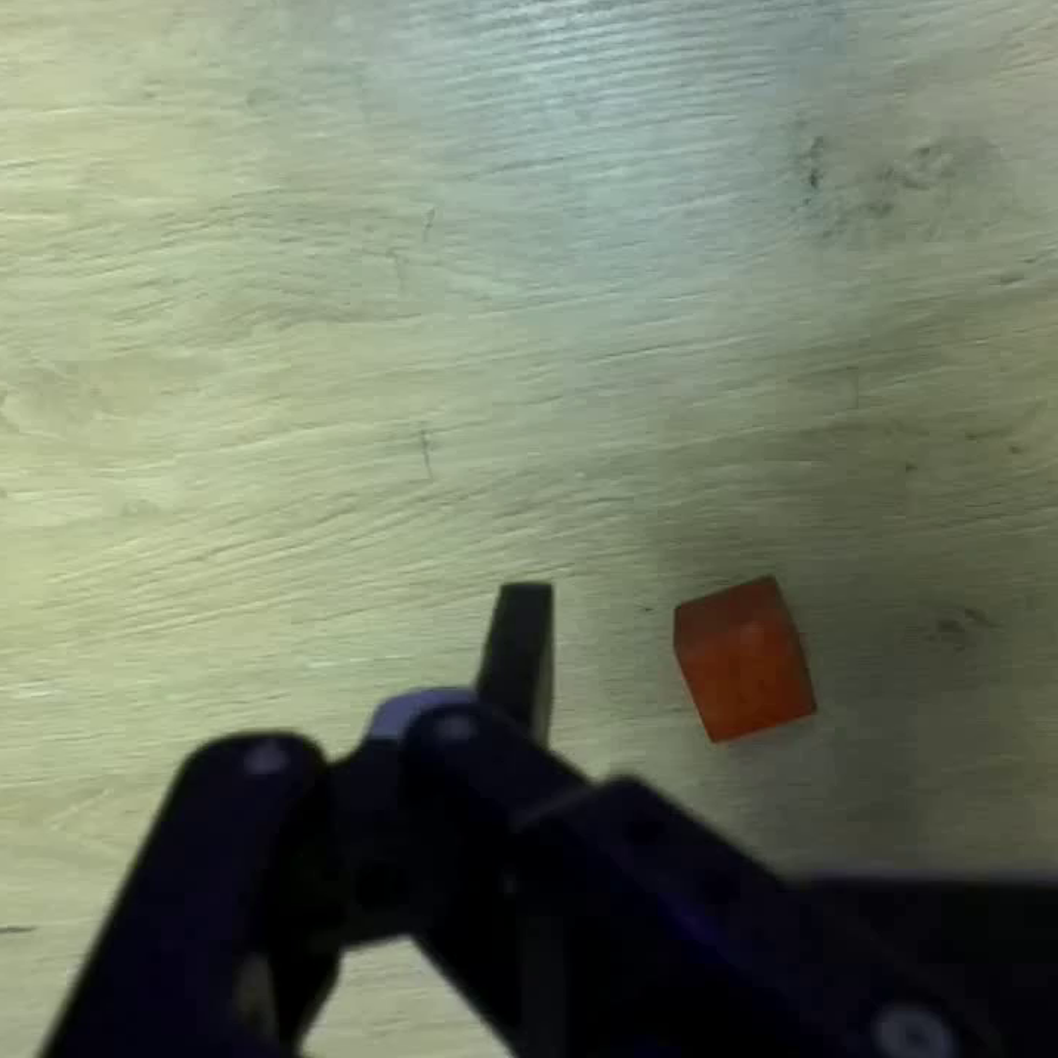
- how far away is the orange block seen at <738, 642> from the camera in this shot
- 36.3 cm
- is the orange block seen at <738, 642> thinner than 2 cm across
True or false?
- False
